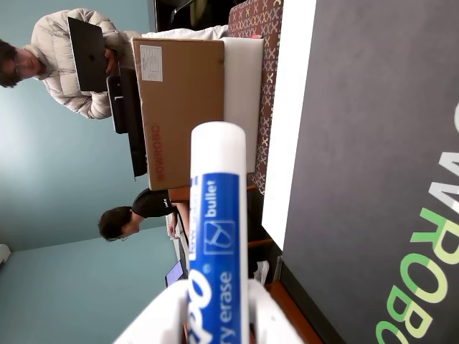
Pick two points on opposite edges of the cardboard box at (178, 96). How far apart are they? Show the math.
True span ≈ 35.8 cm
Endpoints: (178, 39), (178, 186)
Span in the image = 186 - 39 = 147 px
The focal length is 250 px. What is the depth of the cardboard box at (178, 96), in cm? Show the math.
Distance = focal length · true span / span in the image = 250 · 35.8 / 147 = 60.9 cm
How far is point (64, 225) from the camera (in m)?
2.401
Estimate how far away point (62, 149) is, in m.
2.109
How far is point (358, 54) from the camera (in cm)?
23.1
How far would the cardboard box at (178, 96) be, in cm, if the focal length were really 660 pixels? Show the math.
Distance = focal length · true span / span in the image = 660 · 35.8 / 147 = 160.7 cm
